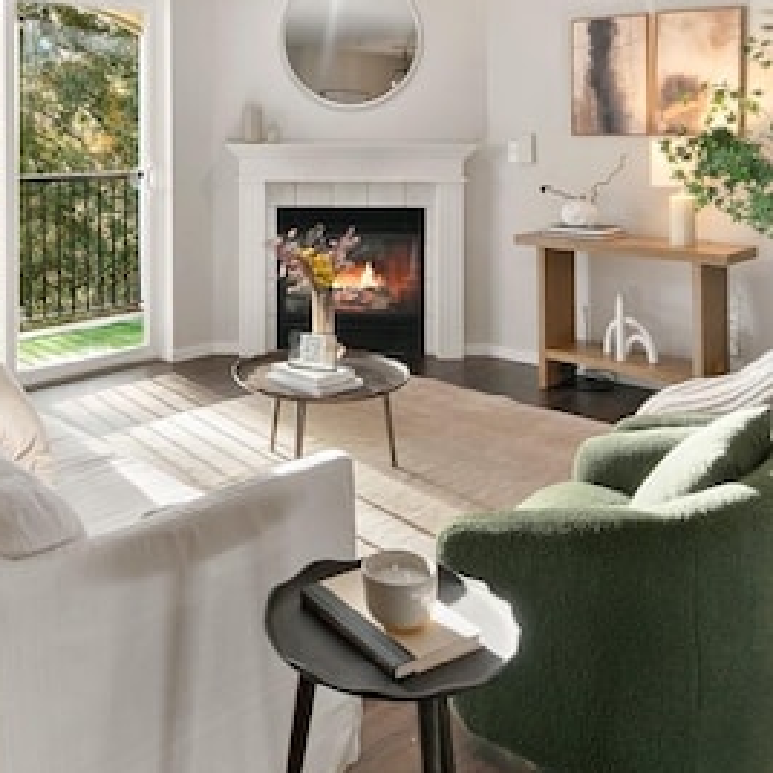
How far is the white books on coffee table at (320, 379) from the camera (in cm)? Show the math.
Endpoints: (264, 376), (363, 383)
Real span ≈ 37.4 cm
Span in the image = sqrt((363 - 264)^2 + (383 - 376)^2) = 99 px
Focal length ≈ 1030 px
Depth = focal length * real span / span in the image = 1030 * 37.4 / 99 = 389.1 cm
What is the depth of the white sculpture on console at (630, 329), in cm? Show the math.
Endpoints: (620, 292), (620, 362)
Real span ≈ 35.2 cm
Span in the image = 362 - 292 = 70 px
Depth = focal length * real span / span in the image = 1030 * 35.2 / 70 = 517.9 cm
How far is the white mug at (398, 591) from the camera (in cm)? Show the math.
Endpoints: (398, 549), (398, 633)
Real span ≈ 12.4 cm
Span in the image = 633 - 549 = 84 px
Depth = focal length * real span / span in the image = 1030 * 12.4 / 84 = 152.0 cm
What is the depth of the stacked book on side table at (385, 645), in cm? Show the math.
Endpoints: (302, 590), (482, 645)
Real span ≈ 27.8 cm
Span in the image = sqrt((482 - 302)^2 + (645 - 590)^2) = 188 px
Depth = focal length * real span / span in the image = 1030 * 27.8 / 188 = 152.3 cm
